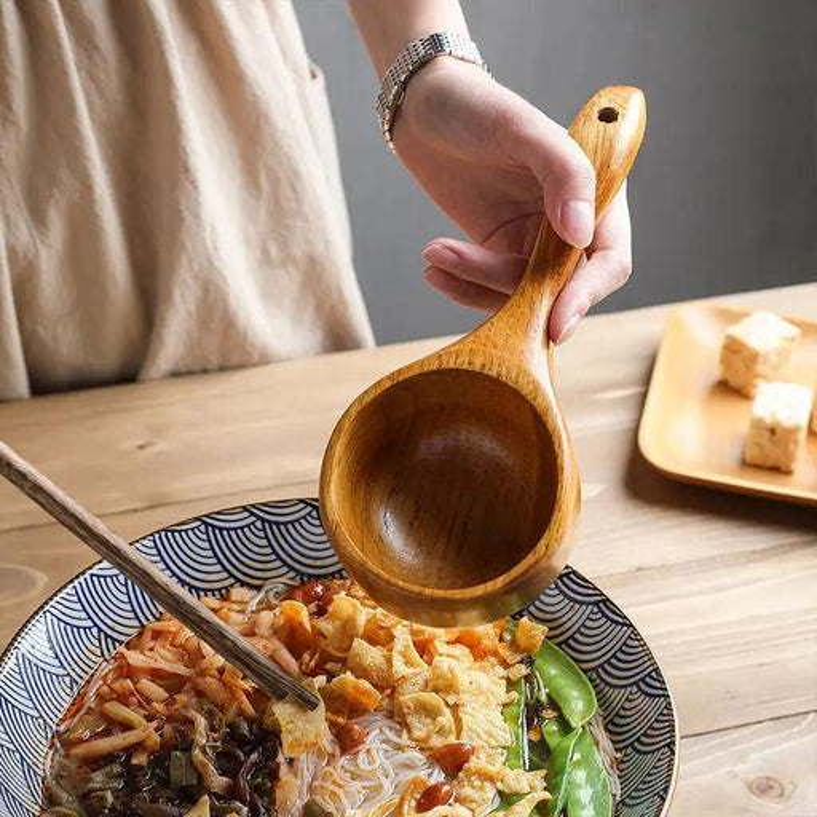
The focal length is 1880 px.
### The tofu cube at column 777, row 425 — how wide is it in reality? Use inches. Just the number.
1.0

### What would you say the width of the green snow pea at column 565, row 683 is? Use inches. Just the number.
0.6

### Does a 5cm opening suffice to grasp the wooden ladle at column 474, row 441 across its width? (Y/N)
N.

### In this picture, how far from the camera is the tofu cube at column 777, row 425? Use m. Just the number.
0.865

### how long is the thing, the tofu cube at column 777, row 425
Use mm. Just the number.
40

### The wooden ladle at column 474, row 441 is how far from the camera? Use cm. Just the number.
69.4

